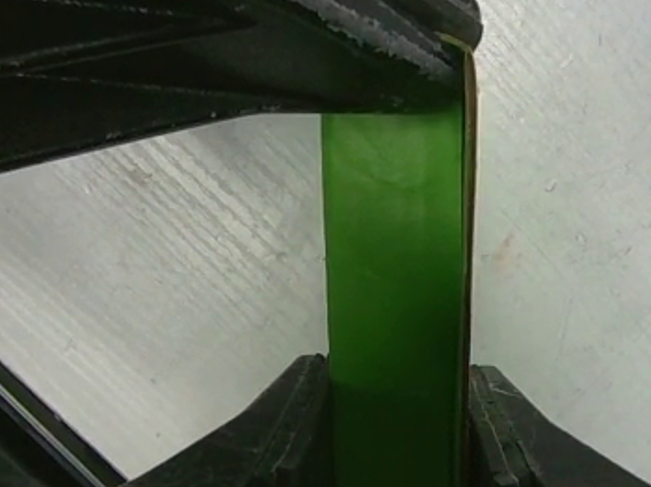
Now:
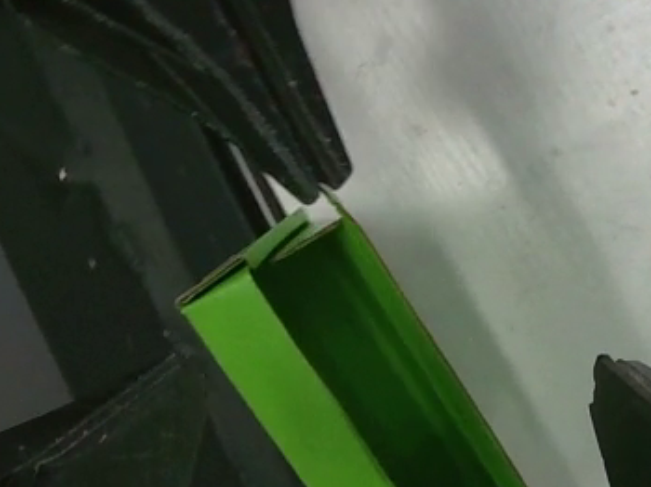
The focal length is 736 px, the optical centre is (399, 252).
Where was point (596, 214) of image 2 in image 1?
hidden
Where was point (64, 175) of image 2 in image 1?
out of view
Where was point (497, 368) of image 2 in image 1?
hidden
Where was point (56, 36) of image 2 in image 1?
moved
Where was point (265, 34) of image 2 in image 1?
moved
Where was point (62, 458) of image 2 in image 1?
on the gripper
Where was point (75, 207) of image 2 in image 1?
out of view
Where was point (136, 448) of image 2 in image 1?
on the gripper
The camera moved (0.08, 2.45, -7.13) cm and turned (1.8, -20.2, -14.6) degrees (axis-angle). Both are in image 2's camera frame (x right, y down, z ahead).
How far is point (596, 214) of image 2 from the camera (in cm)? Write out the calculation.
Match in image 1: hidden, so can't triangulate
Depth ≈ 26.0 cm
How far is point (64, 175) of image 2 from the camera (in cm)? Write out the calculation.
Match in image 1: out of view, so can't triangulate
Depth ≈ 34.2 cm
